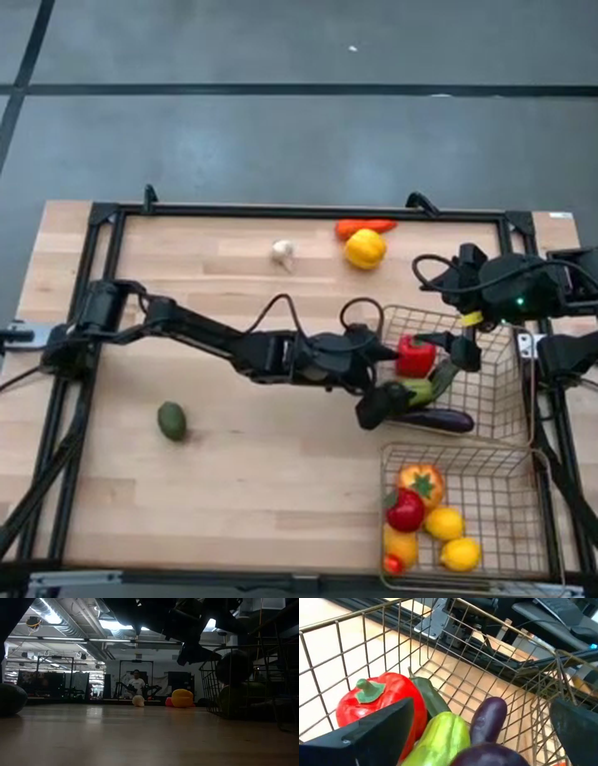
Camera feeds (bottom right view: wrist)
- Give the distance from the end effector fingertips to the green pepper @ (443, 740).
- 8.0 cm
